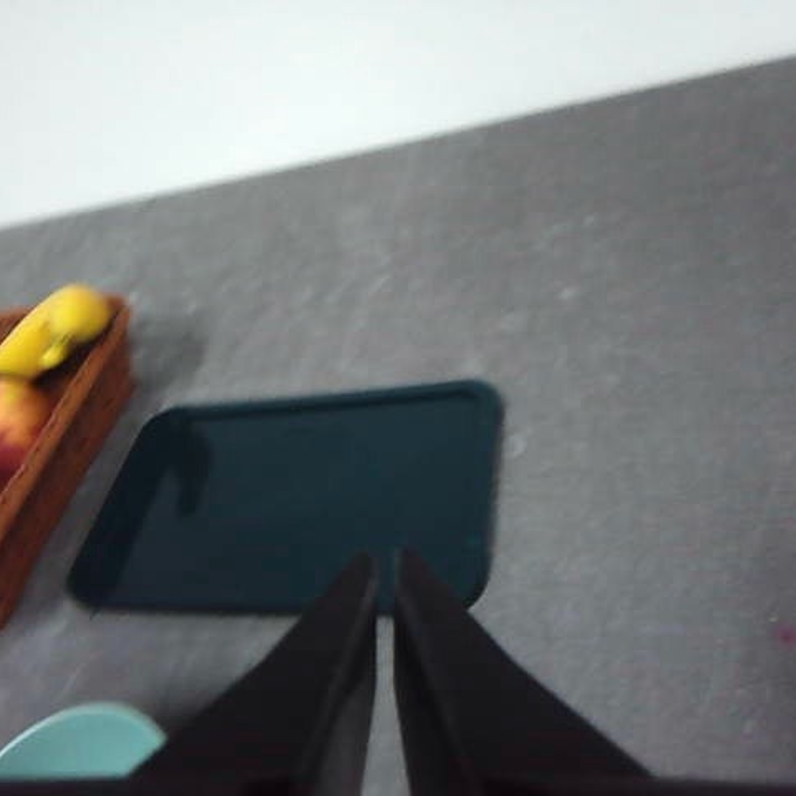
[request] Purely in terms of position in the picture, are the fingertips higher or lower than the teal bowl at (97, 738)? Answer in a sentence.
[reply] In the picture, the fingertips appear higher than the teal bowl at (97, 738).
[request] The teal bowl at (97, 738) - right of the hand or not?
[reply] No.
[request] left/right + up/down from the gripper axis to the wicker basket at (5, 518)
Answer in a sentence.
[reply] It's 22.4 cm left and 15.8 cm down in the gripper's frame.
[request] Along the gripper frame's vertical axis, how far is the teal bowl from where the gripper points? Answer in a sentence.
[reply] Move 20.1 cm down.
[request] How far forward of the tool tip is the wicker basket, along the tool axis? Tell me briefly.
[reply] 28.8 cm from the fingertips.
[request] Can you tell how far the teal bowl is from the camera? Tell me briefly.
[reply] Roughly 34.7 cm.
